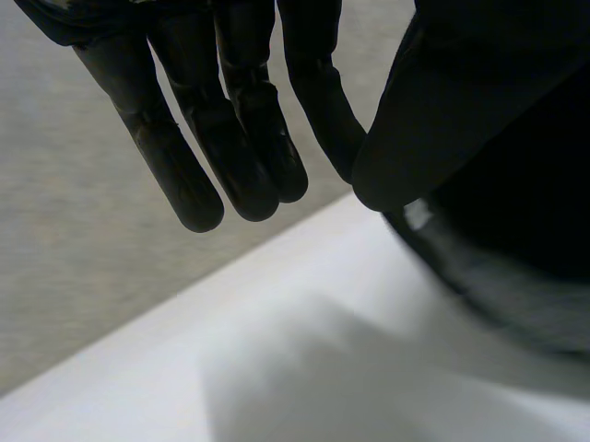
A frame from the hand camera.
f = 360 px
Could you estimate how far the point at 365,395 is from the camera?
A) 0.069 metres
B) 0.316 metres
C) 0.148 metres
C) 0.148 metres
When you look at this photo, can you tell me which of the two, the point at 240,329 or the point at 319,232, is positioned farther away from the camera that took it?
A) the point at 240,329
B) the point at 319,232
B) the point at 319,232
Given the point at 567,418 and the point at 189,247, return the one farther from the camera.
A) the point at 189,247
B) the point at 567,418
A) the point at 189,247
